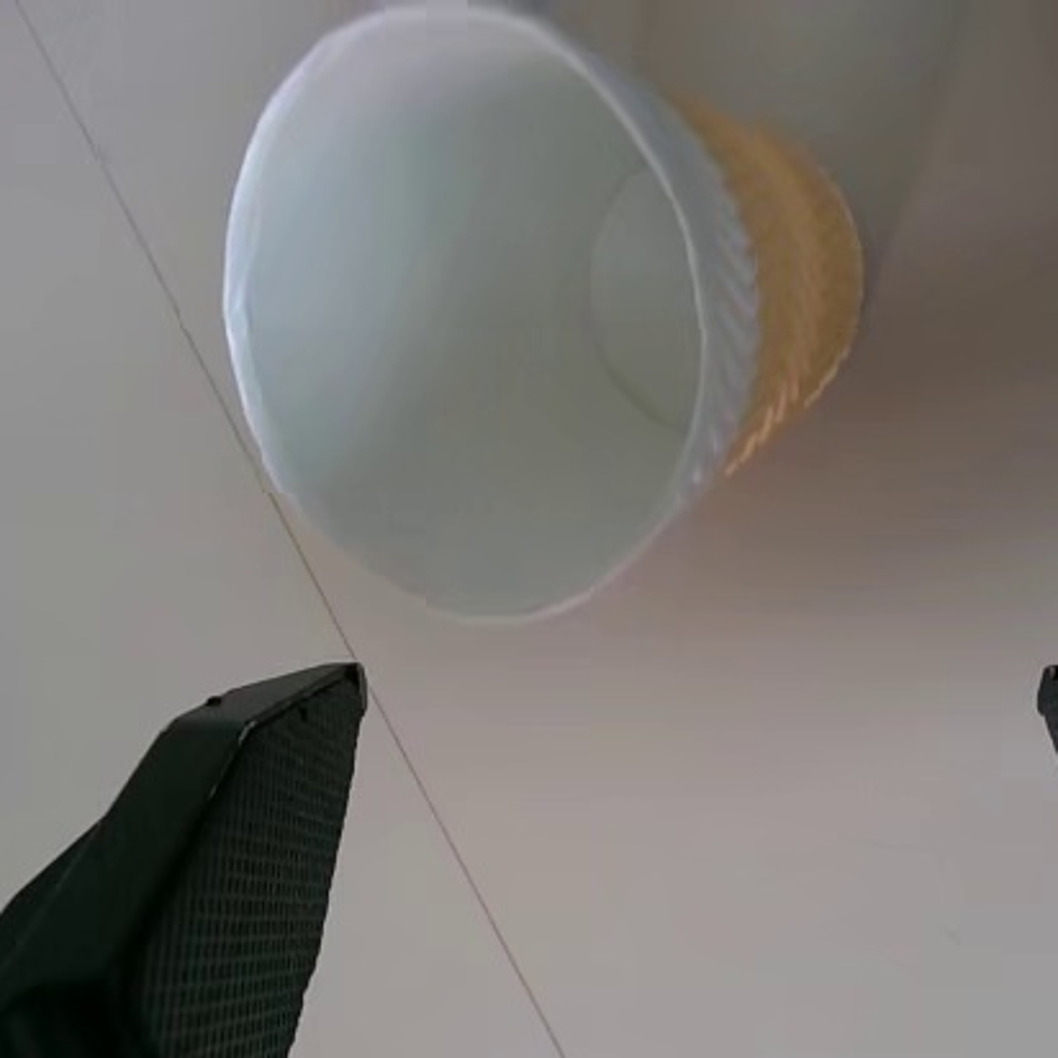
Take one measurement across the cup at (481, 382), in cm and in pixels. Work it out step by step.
True span ≈ 6.7 cm
Endpoints: (388, 575), (630, 79)
Span in the image = √((630 - 388)² + (575 - 79)²) = 552 px
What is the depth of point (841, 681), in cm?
20.1
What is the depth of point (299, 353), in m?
0.143
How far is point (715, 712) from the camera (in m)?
0.222
